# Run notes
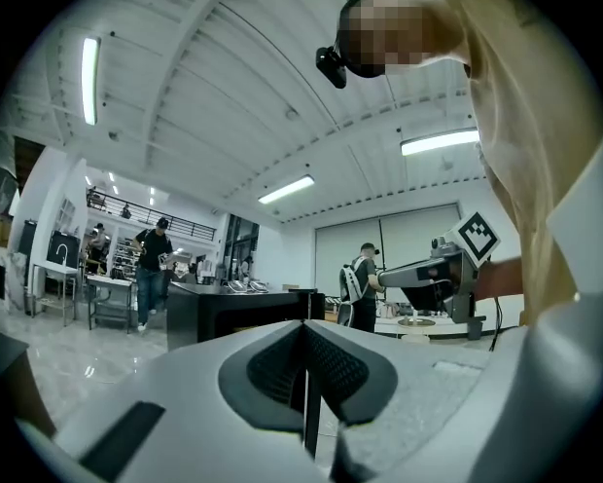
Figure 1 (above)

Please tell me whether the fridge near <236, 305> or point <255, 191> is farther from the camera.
point <255, 191>
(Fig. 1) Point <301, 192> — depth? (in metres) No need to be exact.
3.0
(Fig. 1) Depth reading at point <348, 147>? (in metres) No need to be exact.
1.9
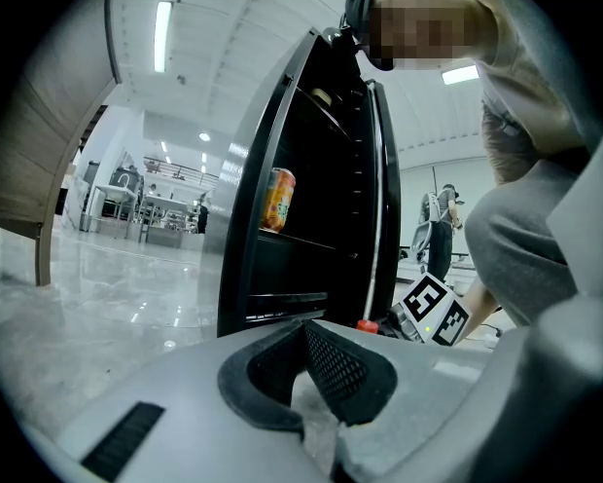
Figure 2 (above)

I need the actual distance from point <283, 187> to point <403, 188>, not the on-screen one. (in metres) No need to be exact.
3.8
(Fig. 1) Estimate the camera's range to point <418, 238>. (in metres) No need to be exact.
2.6
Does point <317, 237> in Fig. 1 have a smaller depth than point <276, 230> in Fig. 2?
nope
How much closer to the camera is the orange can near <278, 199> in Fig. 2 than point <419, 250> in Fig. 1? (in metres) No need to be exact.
2.3
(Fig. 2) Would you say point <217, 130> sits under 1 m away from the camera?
nope
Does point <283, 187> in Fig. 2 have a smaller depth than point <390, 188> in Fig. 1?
yep
